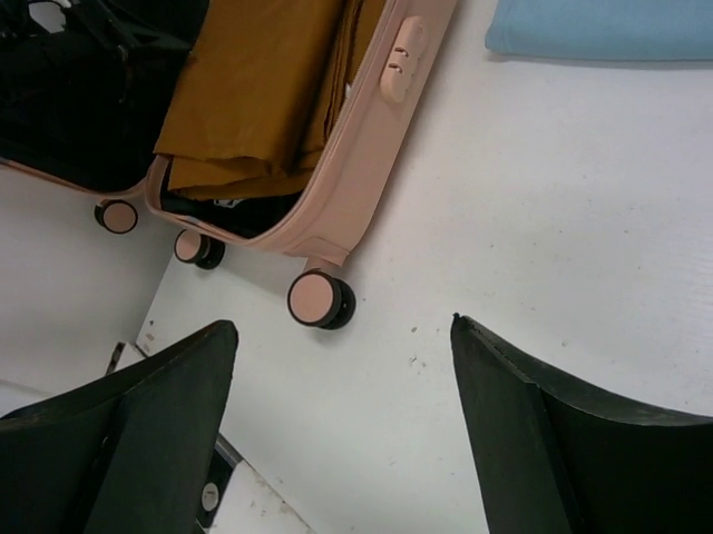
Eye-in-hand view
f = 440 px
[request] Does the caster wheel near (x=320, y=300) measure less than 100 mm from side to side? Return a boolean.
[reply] True
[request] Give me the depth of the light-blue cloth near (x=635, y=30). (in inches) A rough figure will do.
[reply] Approximately 13 in
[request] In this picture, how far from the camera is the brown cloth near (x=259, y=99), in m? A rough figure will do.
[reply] Approximately 0.42 m
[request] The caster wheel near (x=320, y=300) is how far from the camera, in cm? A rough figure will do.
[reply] Approximately 41 cm
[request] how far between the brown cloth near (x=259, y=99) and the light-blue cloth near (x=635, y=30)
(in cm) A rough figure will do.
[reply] Approximately 32 cm
